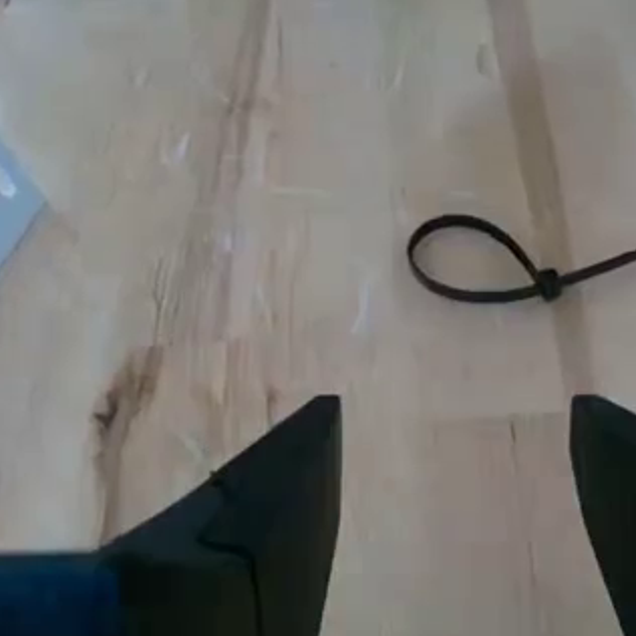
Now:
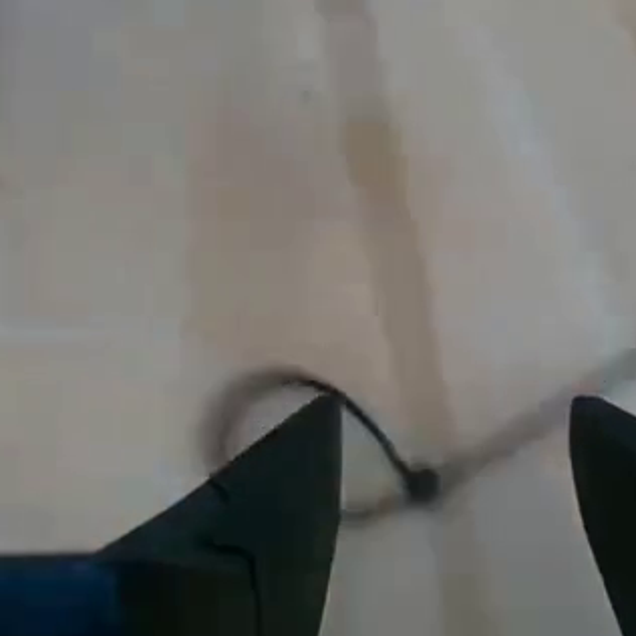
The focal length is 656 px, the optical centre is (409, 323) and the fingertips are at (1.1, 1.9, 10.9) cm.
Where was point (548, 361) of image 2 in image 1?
out of view
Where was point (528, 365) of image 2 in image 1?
[628, 224]
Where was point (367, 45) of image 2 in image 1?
[524, 29]
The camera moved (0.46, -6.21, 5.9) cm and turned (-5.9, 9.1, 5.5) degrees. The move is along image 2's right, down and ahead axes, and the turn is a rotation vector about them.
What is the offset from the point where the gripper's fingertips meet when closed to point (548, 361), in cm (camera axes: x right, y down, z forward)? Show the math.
Match in image 1: out of view, so can't triangulate
Estimated depth: about 13.8 cm
Right of the camera = (x - centre x) * depth / focal length = (548 - 409) * 13.8 / 656 = 2.9 cm
Down from the camera = (y - centre y) * depth / focal length = (361 - 323) * 13.8 / 656 = 0.8 cm
Offset = (right, down, depth) - fingertips = (2.9, 0.8, 13.8) - (1.1, 1.9, 10.9) = (1.8, -1.1, 2.9) cm
Would closing now pinch that exact spot? no
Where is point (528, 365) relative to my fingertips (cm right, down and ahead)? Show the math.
Match in image 1: (628, 224)
Lens distortion: small
Without the rotation = (628, 224) rotated by (5.9, -9.1, -5.5) degrees = (507, 143)
Disparity in y = 143 - 365 = -222 px
Pixels from centre = 143 - 323 = -180 px
Depth = (focal length * move down - pixels from centre * move ahead) / disparity = (656 * (-6.21) - (-180) * 5.9) / (-222) = (-4073.76 - (-1062)) / (-222) = -3011.76 / (-222) = 13.6 cm
Right of the camera = (x - centre x) * depth / focal length = (528 - 409) * 13.6 / 656 = 2.5 cm
Down from the camera = (y - centre y) * depth / focal length = (365 - 323) * 13.6 / 656 = 0.9 cm
Offset = (right, down, depth) - fingertips = (2.5, 0.9, 13.6) - (1.1, 1.9, 10.9) = (1.4, -1.0, 2.7) cm
Would closing now pinch that exact spot? no
